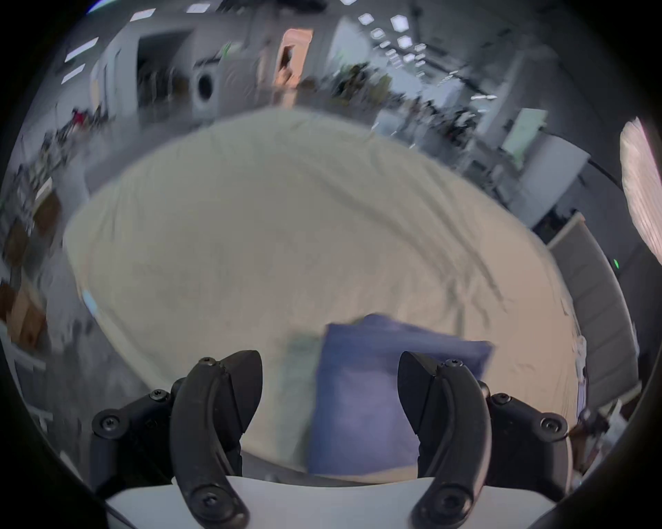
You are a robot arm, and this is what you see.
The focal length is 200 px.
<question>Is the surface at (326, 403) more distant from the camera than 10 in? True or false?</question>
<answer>false</answer>
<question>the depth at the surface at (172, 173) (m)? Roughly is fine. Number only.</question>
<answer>0.36</answer>
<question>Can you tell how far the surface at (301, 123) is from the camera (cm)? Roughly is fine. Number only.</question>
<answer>71</answer>
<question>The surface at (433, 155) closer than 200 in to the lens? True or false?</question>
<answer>true</answer>
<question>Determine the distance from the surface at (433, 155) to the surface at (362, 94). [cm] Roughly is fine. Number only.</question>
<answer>309</answer>
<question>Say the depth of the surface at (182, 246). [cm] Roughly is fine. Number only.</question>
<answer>26</answer>
